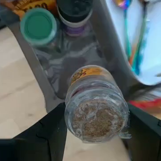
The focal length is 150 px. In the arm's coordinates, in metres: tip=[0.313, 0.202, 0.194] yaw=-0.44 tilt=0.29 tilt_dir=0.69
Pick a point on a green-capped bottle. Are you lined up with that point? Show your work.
Green-capped bottle: at (38, 27)
Spot straight below the gripper: (92, 107)
Offset right in the picture ~ -0.050 m
Offset up in the picture ~ 0.081 m
Picture right, in the arm's axes = (cos(yaw), sin(yaw)) = (cos(-0.44), sin(-0.44)) = (0.905, -0.426)
Picture up, in the arm's axes = (-sin(yaw), cos(yaw)) = (0.426, 0.905)
Move = offset right * picture right + offset up * picture up = -0.050 * (0.905, -0.426) + 0.081 * (0.426, 0.905) = (-0.011, 0.095) m
Goal = tip + move = (0.313, 0.202) + (-0.011, 0.095) = (0.302, 0.297) m
Length of the move = sqrt((-0.011)**2 + 0.095**2) = 0.096 m
Lined up (within 0.02 m)? 0.096 >= 0.02, so no
